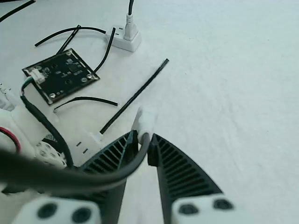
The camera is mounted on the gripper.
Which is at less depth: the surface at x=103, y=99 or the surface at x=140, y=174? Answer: the surface at x=140, y=174
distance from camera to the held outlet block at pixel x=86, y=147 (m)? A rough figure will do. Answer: 0.27 metres
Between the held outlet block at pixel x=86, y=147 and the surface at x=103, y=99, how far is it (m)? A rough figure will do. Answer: 0.07 metres
